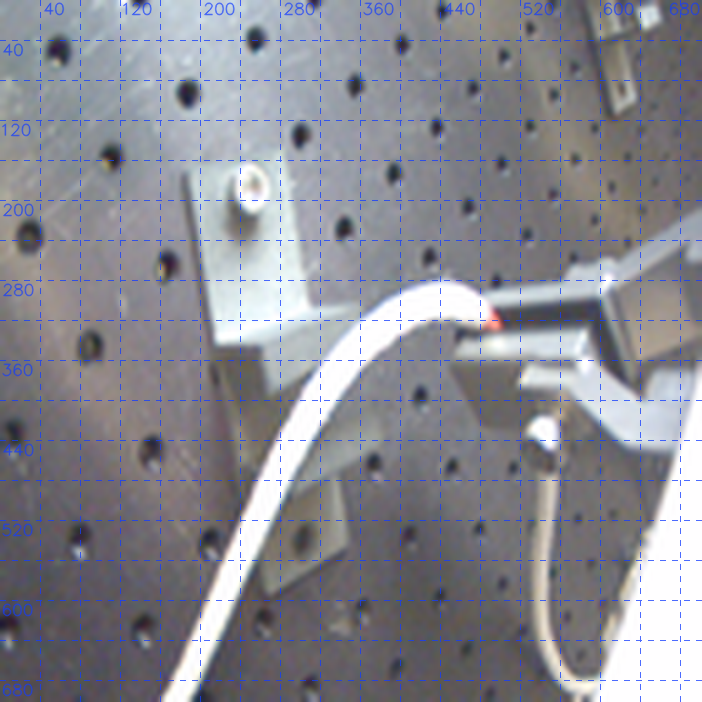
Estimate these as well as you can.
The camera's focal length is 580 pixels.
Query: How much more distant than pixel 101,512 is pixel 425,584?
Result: 6.1 cm
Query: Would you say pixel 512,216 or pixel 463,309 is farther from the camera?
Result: Pixel 512,216
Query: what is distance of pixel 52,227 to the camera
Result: 11.5 cm
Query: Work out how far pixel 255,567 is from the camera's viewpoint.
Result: 14.7 cm
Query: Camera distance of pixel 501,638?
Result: 21.0 cm
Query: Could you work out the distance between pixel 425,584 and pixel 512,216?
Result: 10.5 cm
